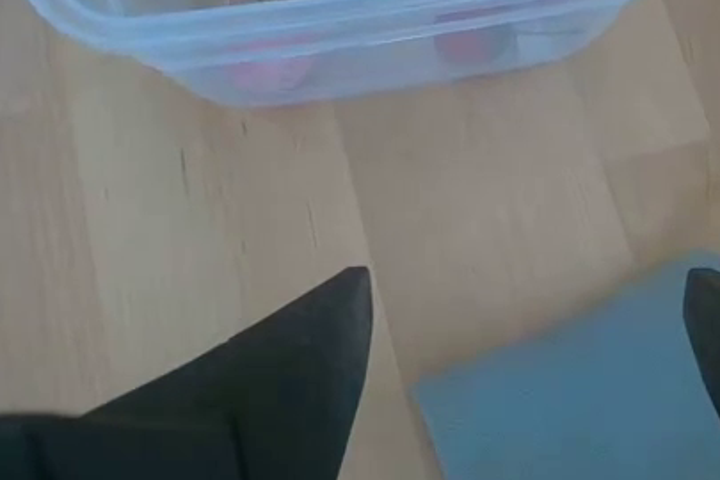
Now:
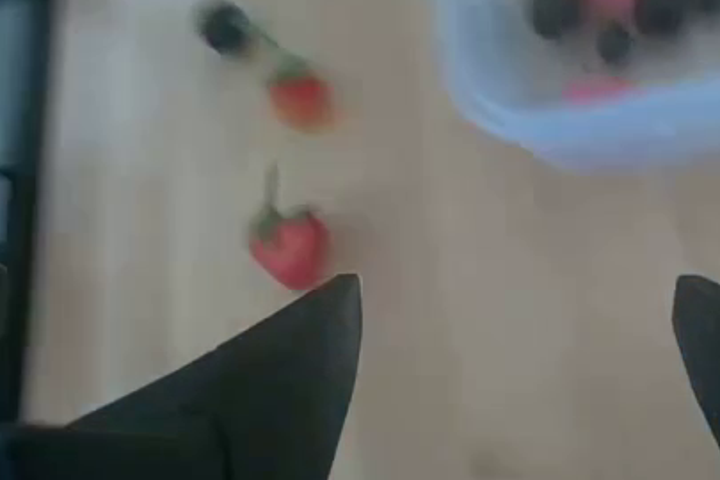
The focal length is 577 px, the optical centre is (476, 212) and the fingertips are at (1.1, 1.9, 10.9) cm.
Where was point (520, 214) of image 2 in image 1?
[176, 154]
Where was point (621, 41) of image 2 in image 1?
out of view
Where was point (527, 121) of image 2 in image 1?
[137, 31]
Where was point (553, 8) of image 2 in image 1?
out of view
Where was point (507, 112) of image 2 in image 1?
[109, 20]
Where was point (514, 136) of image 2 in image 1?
[123, 48]
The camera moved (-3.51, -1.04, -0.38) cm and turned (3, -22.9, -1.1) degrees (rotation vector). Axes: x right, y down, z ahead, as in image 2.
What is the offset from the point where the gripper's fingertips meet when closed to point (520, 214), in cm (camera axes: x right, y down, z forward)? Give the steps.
Match in image 1: (176, 154)
Lens distortion: small
With the camera's turn undone = (176, 154) rotated by (-3, 22.9, 1.1) degrees = (431, 186)
Disparity in x = 431 - 520 = -89 px
Pixels from centre = 431 - 476 = -45 px
Depth = (focal length · move right - pixels from centre · move ahead) / disparity = (577 · (-3.51) - (-45) · (-0.38)) / (-89) = (-2025.27 - 17.1) / (-89) = -2042.37 / (-89) = 22.9 cm
Right of the camera = (x - centre x) · depth / focal length = (520 - 476) · 22.9 / 577 = 1.7 cm
Down from the camera = (y - centre y) · depth / focal length = (214 - 212) · 22.9 / 577 = 0.1 cm
Offset = (right, down, depth) - fingertips = (1.7, 0.1, 22.9) - (1.1, 1.9, 10.9) = (0.6, -1.8, 12.0) cm
Would closing now pinch that exact spot? no
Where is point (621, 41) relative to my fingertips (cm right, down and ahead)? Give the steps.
Match in image 1: out of view, so can't triangulate
Depth by eye ≈ 23.3 cm
Right of the camera = (x - centre x) · depth / focal length = (621 - 476) · 23.3 / 577 = 5.9 cm
Down from the camera = (y - centre y) · depth / focal length = (41 - 212) · 23.3 / 577 = -6.9 cm
Offset = (right, down, depth) - fingertips = (5.9, -6.9, 23.3) - (1.1, 1.9, 10.9) = (4.8, -8.8, 12.4) cm
Would closing now pinch that exact spot? no
